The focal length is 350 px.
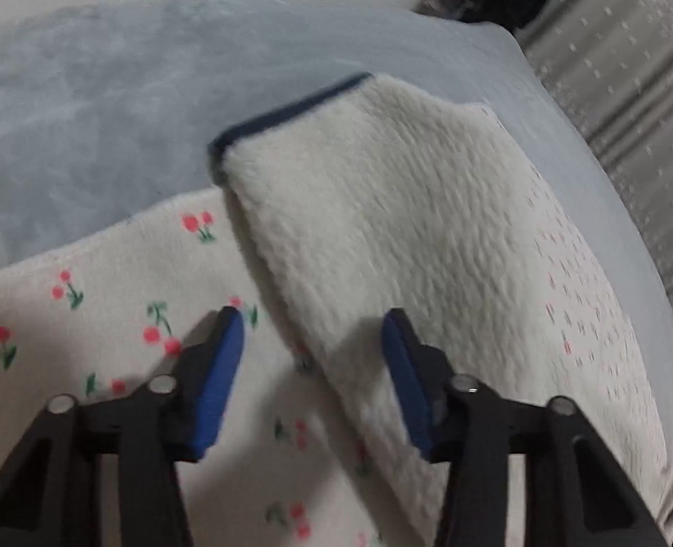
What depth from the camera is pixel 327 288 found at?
0.121 metres

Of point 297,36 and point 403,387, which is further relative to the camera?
point 297,36

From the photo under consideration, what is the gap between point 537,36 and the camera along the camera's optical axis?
133.0 cm

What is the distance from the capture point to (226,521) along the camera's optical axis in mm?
82

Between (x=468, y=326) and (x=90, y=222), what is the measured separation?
0.133 metres

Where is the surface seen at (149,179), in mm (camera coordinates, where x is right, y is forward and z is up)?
(-68, 113, 33)

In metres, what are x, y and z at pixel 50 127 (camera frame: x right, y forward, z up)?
(-0.112, 0.095, 0.054)

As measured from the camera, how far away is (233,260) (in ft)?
0.398

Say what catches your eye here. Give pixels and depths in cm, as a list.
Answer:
- pale blue-grey plush cover (40, 96): 9.5 cm
- cream cherry-print blanket (40, 326): 7.6 cm
- navy-edged sleeve (383, 211): 13.2 cm

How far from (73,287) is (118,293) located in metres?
0.015

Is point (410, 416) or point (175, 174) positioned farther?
point (175, 174)

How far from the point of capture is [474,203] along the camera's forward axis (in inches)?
4.92

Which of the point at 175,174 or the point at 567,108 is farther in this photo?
the point at 567,108

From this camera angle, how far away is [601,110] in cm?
136.2

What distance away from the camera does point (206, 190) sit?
125 mm

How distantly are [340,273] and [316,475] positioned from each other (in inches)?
2.79

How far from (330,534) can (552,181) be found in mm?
505

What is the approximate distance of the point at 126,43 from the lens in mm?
129
